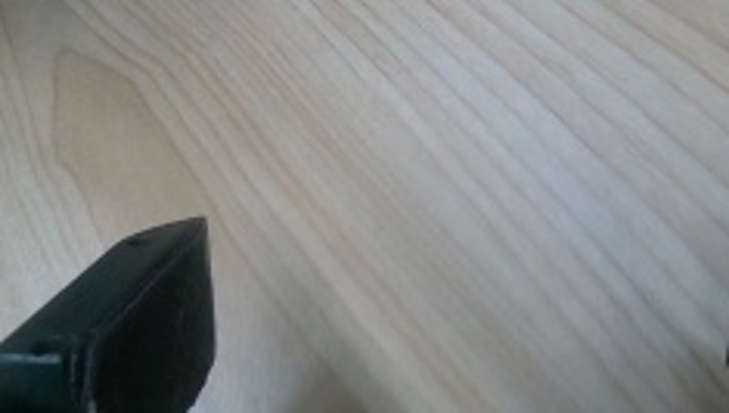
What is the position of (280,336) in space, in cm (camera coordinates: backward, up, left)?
(-12.1, -2.3, 1.5)

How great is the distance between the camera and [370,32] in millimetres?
155

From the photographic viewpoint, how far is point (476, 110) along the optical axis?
13.9 centimetres

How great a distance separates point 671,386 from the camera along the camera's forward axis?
104 millimetres

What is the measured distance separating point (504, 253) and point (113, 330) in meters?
0.074

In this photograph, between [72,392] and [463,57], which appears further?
[463,57]

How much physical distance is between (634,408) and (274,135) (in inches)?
3.46

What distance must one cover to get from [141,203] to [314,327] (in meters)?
0.048

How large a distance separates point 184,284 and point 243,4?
100mm

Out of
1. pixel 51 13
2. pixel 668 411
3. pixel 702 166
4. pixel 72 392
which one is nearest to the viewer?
pixel 72 392

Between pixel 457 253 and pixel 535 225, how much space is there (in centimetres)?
1.5

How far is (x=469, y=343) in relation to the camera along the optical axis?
4.49 inches

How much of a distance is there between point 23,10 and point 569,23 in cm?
13.7

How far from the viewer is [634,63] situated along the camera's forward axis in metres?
0.137

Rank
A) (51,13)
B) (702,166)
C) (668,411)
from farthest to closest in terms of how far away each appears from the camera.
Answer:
1. (51,13)
2. (702,166)
3. (668,411)

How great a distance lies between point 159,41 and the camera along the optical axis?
0.543ft

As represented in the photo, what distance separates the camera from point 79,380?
0.206 feet

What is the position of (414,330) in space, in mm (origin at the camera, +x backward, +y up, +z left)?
(-117, -22, -9)

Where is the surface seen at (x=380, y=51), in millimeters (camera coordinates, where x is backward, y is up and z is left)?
(-152, 35, -4)

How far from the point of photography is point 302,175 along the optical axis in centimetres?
13.8

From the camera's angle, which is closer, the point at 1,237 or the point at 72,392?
the point at 72,392

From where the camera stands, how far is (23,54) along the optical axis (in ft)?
0.564

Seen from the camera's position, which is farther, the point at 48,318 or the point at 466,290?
the point at 466,290
